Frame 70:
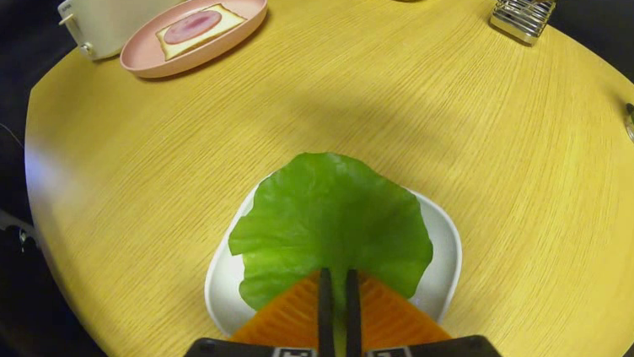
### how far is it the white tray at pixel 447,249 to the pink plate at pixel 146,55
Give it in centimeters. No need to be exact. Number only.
42

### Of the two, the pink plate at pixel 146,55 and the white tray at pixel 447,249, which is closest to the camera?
white tray

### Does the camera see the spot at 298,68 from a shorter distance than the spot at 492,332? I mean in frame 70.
no

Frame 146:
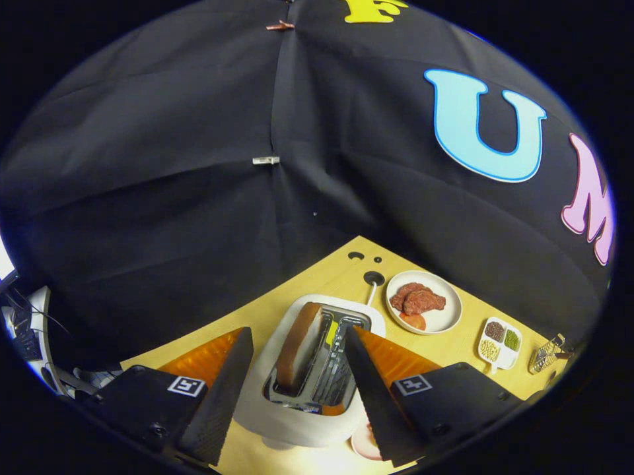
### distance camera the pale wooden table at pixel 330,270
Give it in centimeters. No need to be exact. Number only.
56

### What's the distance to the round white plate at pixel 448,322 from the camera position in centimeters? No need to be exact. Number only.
40

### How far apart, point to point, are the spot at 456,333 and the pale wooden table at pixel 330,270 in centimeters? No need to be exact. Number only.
38

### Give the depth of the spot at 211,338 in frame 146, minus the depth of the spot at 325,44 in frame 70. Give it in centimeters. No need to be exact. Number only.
7

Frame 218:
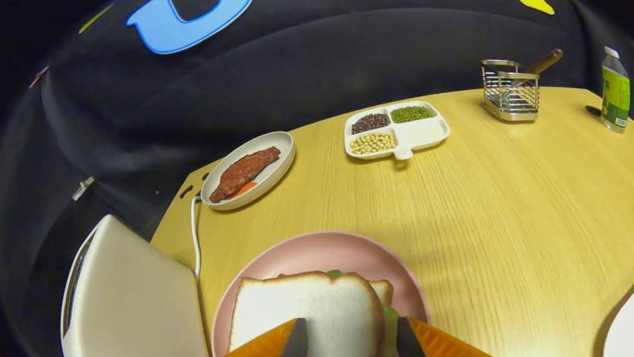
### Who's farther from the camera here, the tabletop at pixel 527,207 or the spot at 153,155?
spot at 153,155

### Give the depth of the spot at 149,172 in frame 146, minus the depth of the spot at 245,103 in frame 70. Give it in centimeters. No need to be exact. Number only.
18

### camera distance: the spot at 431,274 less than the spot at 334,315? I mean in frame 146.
no

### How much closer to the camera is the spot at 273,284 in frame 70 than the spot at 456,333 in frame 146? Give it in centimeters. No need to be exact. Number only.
23

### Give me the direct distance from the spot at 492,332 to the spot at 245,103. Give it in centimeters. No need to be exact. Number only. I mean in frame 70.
29

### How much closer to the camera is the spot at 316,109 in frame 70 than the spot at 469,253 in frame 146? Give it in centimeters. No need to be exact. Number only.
26

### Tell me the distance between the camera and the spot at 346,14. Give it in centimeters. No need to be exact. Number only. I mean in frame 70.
31

